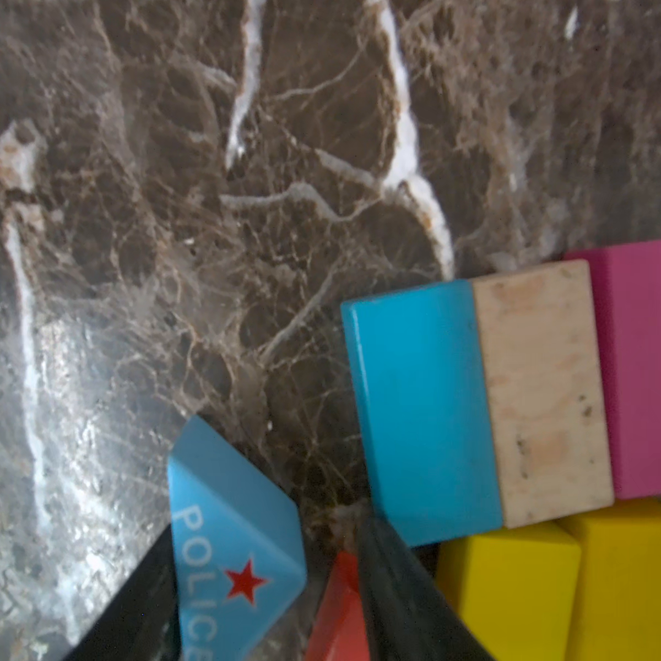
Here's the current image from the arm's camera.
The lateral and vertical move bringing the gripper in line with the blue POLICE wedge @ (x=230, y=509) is 1 centimetre left and 2 centimetres up.
